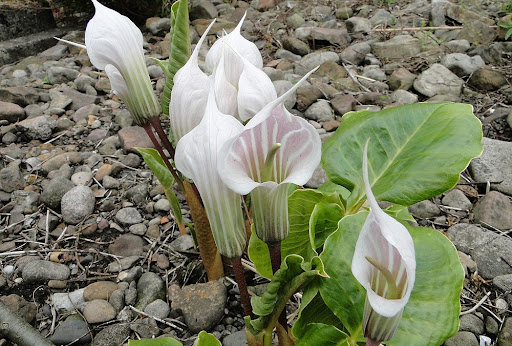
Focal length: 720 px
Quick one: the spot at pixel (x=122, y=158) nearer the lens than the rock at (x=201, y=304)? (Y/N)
N
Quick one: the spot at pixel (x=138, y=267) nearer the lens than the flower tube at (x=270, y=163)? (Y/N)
N
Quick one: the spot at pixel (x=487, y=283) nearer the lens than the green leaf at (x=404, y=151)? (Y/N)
N
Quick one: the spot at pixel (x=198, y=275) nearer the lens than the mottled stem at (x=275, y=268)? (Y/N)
N
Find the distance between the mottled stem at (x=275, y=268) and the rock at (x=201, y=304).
approx. 13.9 centimetres
